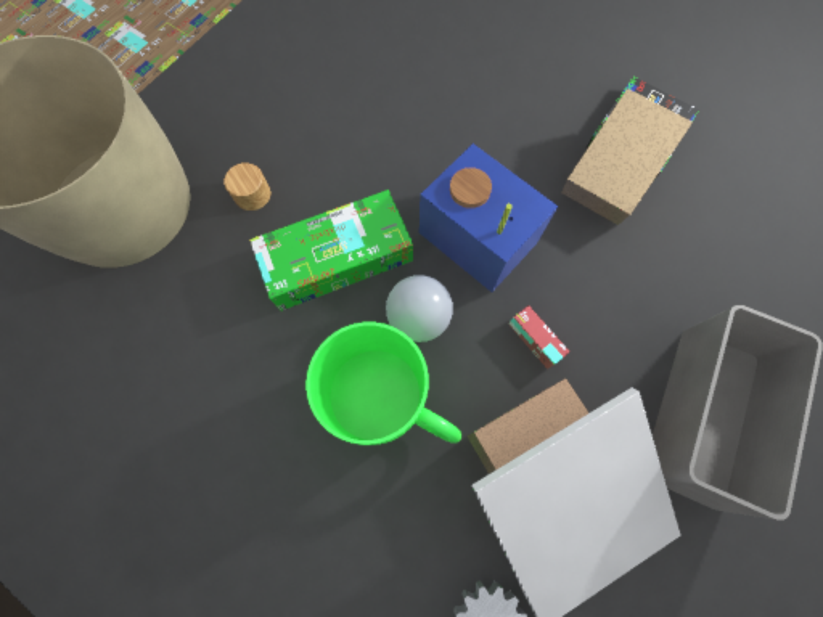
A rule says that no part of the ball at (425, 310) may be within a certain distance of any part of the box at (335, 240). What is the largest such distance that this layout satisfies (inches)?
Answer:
1.0
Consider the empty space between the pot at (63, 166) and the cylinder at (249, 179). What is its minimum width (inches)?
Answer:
1.5
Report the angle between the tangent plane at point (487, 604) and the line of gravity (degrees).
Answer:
89
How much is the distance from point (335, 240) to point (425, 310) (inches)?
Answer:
4.2
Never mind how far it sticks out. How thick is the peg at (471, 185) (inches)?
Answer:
1.3
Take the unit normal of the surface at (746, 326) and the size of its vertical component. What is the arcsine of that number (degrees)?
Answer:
0
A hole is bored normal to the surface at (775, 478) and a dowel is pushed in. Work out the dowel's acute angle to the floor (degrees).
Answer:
0
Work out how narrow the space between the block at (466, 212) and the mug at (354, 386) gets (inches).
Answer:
3.9
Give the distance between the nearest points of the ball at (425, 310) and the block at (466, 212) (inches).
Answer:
1.4
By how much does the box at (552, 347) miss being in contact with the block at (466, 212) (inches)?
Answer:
1.3
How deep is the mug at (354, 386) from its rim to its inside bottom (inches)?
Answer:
2.8
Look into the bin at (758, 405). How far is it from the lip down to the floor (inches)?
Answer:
2.6
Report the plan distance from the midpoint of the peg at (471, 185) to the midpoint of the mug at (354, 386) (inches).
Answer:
7.0
